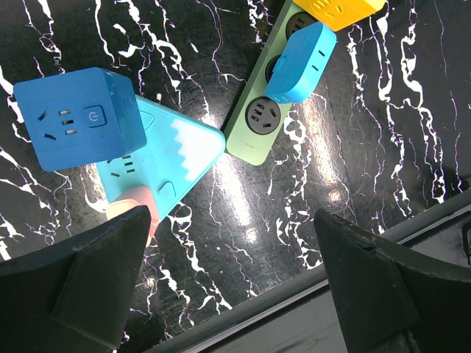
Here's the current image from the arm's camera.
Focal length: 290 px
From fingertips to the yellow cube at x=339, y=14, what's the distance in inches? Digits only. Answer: 8
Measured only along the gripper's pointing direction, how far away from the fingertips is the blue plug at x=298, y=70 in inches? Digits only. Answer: 5
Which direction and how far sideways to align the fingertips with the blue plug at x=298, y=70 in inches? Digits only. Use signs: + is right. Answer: +2
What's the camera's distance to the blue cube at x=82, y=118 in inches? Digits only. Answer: 7
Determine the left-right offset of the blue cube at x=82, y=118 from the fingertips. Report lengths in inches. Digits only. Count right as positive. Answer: -4
